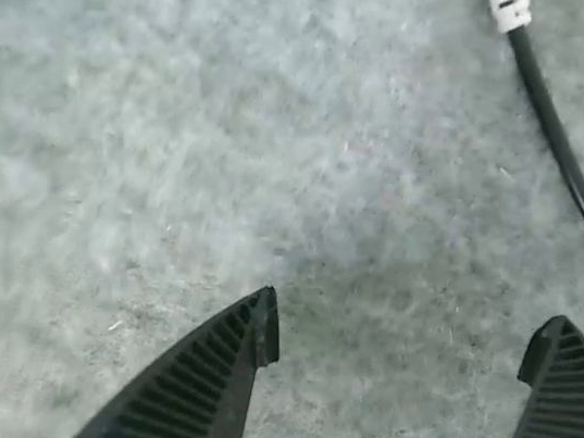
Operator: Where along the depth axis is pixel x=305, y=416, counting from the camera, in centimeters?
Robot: It's about 14.7cm away.
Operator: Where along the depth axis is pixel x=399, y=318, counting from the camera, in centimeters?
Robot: It's about 14.8cm away.
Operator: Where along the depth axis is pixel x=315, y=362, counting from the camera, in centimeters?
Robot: It's about 14.6cm away.
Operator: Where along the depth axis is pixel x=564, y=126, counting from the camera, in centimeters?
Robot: It's about 14.9cm away.
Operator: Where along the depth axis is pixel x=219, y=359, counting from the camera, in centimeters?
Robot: It's about 9.8cm away.
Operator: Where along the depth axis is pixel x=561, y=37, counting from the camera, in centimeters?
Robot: It's about 14.6cm away.
